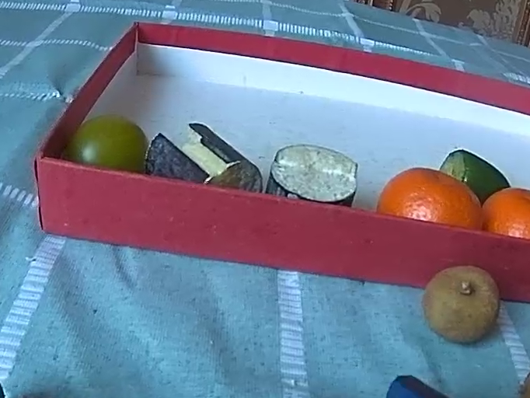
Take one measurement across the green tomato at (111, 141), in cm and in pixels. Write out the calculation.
True size ≈ 3.0 cm
Endpoints: (72, 136), (146, 146)
Size in the image = √((146 − 72)² + (146 − 136)²) = 75 px
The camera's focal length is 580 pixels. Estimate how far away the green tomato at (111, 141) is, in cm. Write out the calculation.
Distance from the camera = focal length × true size / size in the image = 580 × 3.0 / 75 = 23.2 cm
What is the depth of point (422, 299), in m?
0.211
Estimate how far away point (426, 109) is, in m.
0.355
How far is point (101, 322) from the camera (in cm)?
18.8
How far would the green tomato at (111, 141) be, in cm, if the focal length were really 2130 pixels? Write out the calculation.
Distance from the camera = focal length × true size / size in the image = 2130 × 3.0 / 75 = 85.2 cm
